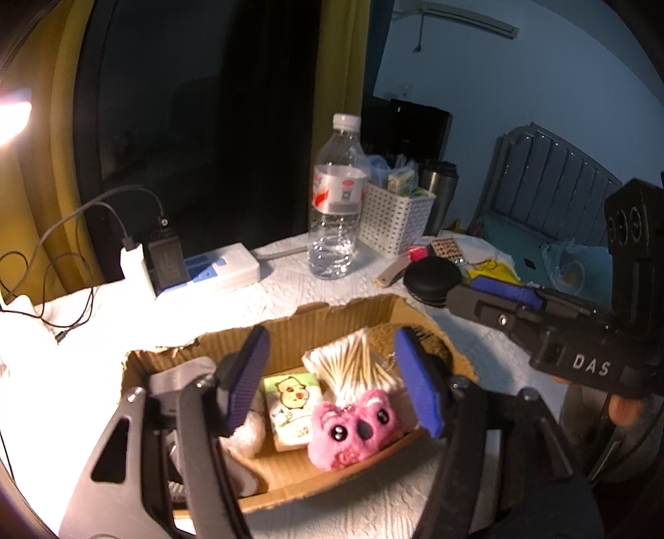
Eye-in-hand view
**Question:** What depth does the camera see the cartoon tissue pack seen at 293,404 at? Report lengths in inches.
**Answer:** Around 7.0 inches.

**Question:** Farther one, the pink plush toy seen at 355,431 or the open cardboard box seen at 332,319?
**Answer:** The open cardboard box lies farther out.

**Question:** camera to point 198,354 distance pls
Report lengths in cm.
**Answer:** Roughly 17.6 centimeters.

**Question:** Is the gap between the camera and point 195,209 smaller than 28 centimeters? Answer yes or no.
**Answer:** no

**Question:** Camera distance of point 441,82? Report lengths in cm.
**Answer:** 144.1 centimeters, roughly.

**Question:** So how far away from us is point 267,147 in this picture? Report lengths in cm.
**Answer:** Roughly 80.2 centimeters.

